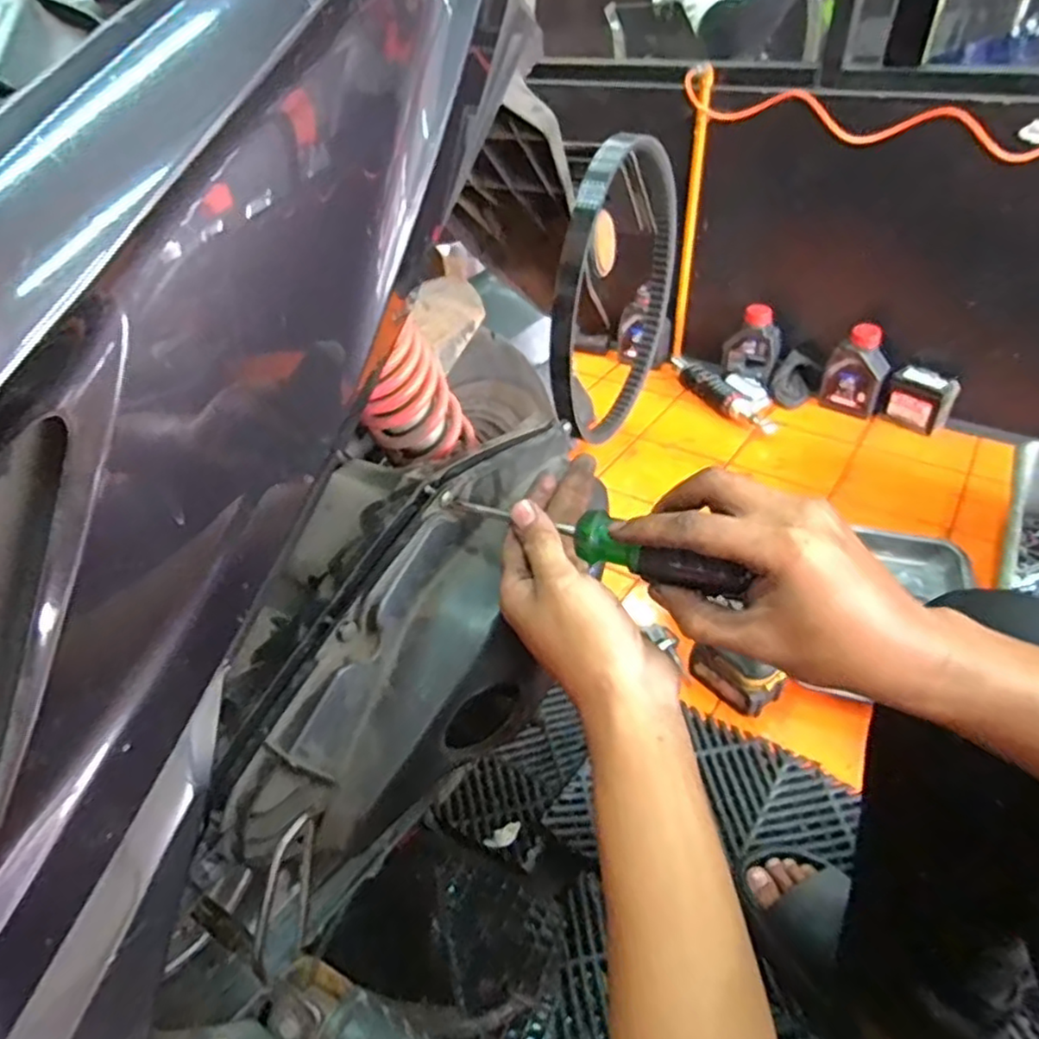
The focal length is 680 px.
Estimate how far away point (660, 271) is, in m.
0.645
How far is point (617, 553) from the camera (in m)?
0.363
